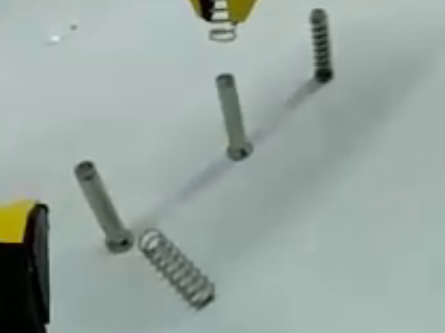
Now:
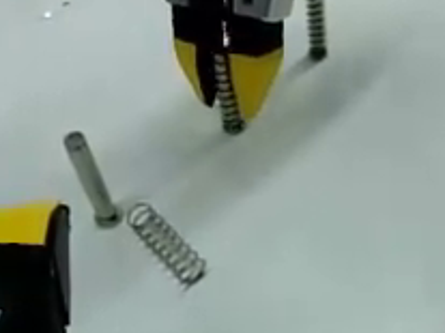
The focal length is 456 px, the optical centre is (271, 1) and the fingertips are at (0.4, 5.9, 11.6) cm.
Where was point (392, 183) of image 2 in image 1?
[400, 201]
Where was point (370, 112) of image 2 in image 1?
[379, 130]
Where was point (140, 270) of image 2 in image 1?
[151, 294]
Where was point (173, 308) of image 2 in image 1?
[183, 330]
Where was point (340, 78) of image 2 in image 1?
[347, 99]
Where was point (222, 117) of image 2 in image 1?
[228, 144]
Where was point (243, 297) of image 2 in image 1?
[255, 319]
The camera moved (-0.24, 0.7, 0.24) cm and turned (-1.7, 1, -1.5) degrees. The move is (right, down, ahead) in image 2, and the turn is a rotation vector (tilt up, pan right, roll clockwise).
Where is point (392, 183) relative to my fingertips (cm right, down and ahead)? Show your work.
In image 1: (400, 201)
Lens distortion: too large to triangulate
Estimated depth ≈ 22.5 cm
Right of the camera ≈ 6.5 cm
Down from the camera ≈ 9.8 cm
From the fingertips = (right, down, depth) - fingertips = (6.5, 9.8, 22.5) - (0.4, 5.9, 11.6) = (6.1, 3.9, 10.9) cm
Between the fingers? no
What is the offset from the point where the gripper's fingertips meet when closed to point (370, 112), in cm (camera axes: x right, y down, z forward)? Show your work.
In image 1: (379, 130)
Lens distortion: small
Corrected for the turn = (379, 130) rotated by (1.7, -1, 1.5) degrees = (367, 118)
Parallax in y = 118 - 112 = 6 px, too small to triangulate
Estimated depth ≈ 28.6 cm
Right of the camera ≈ 6.5 cm
Down from the camera ≈ 7.2 cm
From the fingertips = (right, down, depth) - fingertips = (6.5, 7.2, 28.6) - (0.4, 5.9, 11.6) = (6.1, 1.3, 17.0) cm
Between the fingers? no
